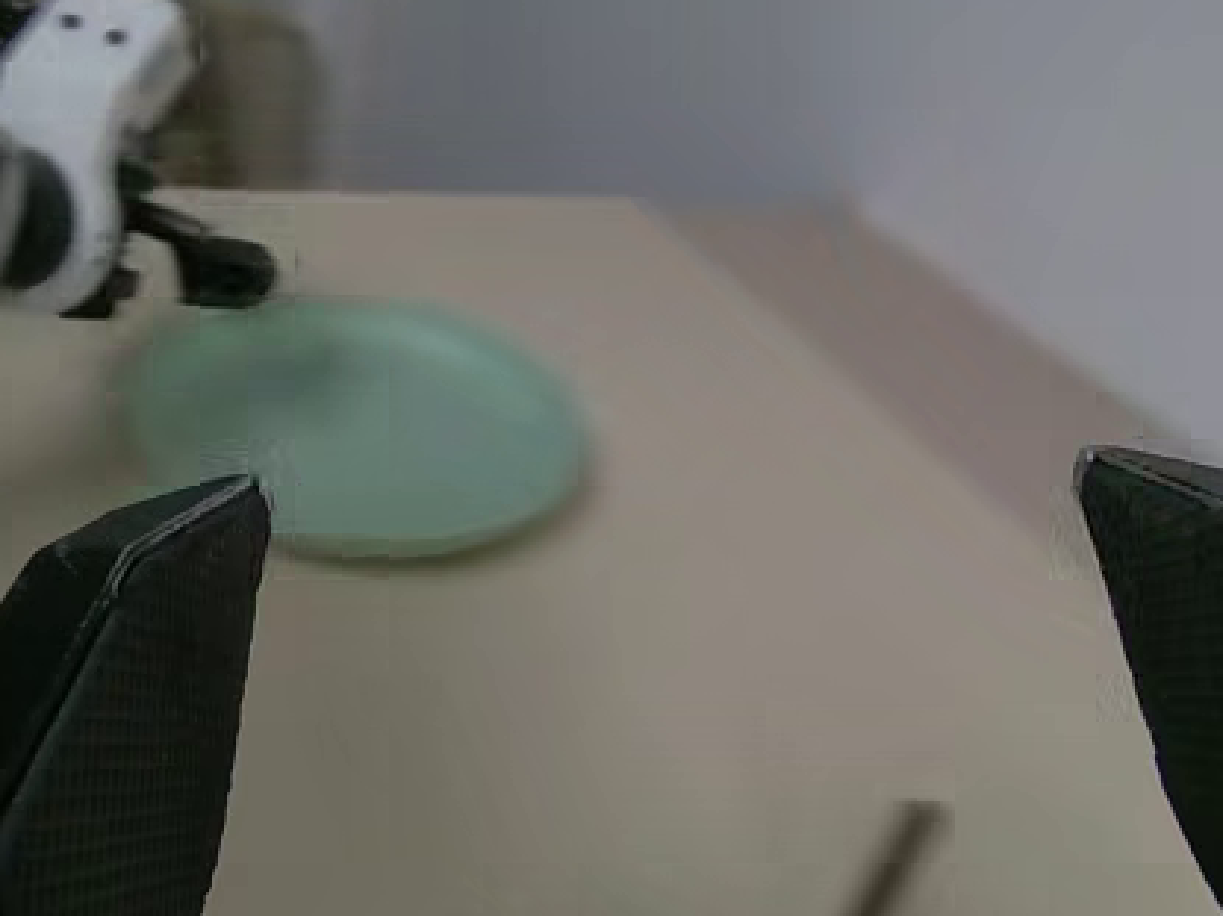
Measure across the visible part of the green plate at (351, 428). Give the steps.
Real size ~ 20.3 cm
Endpoints: (131, 428), (582, 428)
Apparent size = 582 - 131 = 451 px
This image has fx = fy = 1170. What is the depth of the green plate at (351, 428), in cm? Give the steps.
Depth = focal length * real size / apparent size = 1170 * 20.3 / 451 = 52.7 cm
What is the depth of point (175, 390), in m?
0.499
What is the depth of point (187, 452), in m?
0.467
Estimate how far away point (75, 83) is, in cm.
39.6
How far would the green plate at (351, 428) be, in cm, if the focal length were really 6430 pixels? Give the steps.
Depth = focal length * real size / apparent size = 6430 * 20.3 / 451 = 289.4 cm
